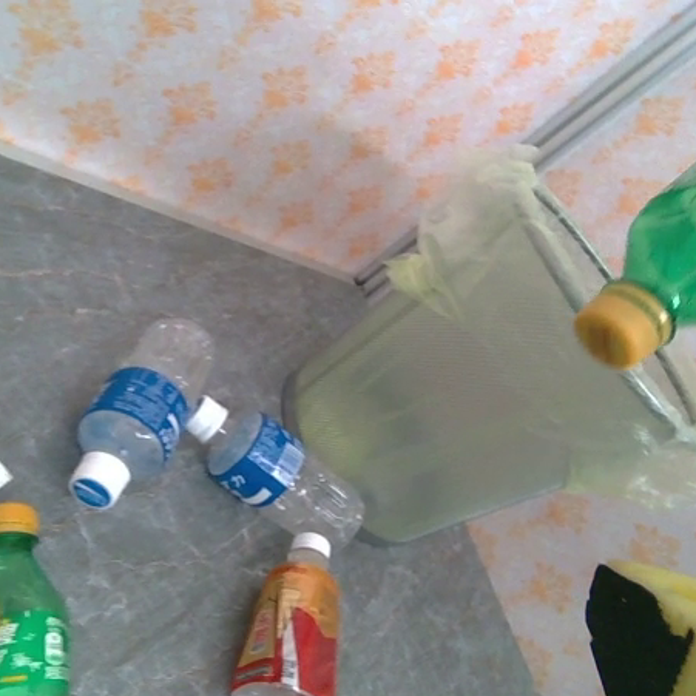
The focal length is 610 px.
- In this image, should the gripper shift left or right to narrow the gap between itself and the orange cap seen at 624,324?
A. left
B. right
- B
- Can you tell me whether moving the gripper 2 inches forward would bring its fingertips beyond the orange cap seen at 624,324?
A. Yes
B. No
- B
